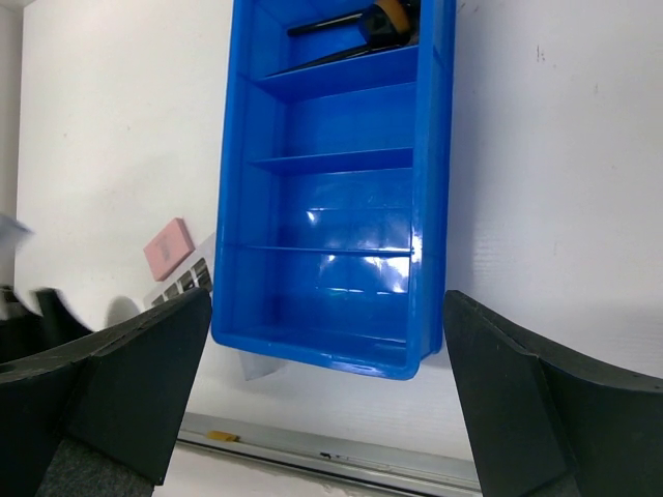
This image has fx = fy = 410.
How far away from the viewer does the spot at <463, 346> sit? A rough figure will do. 124 mm
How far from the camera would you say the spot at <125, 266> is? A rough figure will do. 572 mm
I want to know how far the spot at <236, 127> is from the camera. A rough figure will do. 382 mm
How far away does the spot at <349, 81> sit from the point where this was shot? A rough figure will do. 389 mm
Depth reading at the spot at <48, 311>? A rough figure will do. 286 mm
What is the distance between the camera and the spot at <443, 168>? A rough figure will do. 344 mm
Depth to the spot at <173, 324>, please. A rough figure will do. 120 mm
